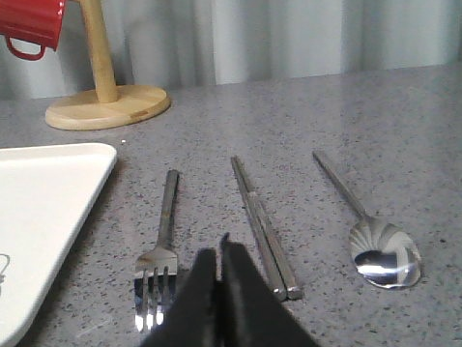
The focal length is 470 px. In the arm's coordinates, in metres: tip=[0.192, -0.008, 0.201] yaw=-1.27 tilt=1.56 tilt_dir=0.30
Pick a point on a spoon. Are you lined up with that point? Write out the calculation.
Spoon: pixel (385, 253)
Going straight down, the gripper lands: below the picture
Offset right in the picture ≈ 0.083 m
Offset up in the picture ≈ 0.129 m
Picture right, in the arm's axes = (cos(yaw), sin(yaw)) = (cos(-1.27), sin(-1.27)) = (0.296, -0.955)
Picture up, in the arm's axes = (-sin(yaw), cos(yaw)) = (0.955, 0.296)
Move = offset right · picture right + offset up · picture up = 0.083 · (0.296, -0.955) + 0.129 · (0.955, 0.296) = (0.148, -0.041) m
Target = tip + move = (0.192, -0.008) + (0.148, -0.041) = (0.340, -0.049) m
Distance to move = √(0.148² + (-0.041)²) = 0.154 m
Lined up (within 0.02 m)? 0.154 ≥ 0.02, so no
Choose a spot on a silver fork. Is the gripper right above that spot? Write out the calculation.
Silver fork: pixel (157, 264)
Going straight down, the gripper lands: below the picture
Offset right in the picture ≈ -0.043 m
Offset up in the picture ≈ 0.127 m
Picture right, in the arm's axes = (cos(yaw), sin(yaw)) = (cos(-1.27), sin(-1.27)) = (0.296, -0.955)
Picture up, in the arm's axes = (-sin(yaw), cos(yaw)) = (0.955, 0.296)
Move = offset right · picture right + offset up · picture up = -0.043 · (0.296, -0.955) + 0.127 · (0.955, 0.296) = (0.109, 0.079) m
Target = tip + move = (0.192, -0.008) + (0.109, 0.079) = (0.301, 0.071) m
Distance to move = √(0.109² + 0.079²) = 0.135 m
Lined up (within 0.02 m)? 0.135 ≥ 0.02, so no
